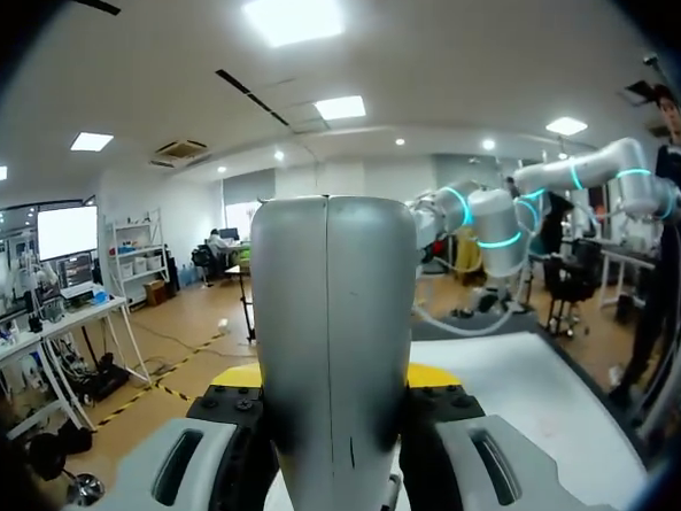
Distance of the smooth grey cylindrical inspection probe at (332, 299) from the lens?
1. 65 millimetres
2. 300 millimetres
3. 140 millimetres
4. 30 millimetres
1
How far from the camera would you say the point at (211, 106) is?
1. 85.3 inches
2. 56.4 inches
1
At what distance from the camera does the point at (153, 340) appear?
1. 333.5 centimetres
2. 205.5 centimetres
2
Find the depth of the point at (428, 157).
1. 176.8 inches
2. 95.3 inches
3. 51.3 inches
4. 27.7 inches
1
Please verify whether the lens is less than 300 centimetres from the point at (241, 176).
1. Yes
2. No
2
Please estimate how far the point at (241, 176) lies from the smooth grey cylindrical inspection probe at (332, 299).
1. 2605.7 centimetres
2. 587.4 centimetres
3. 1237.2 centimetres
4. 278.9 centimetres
2
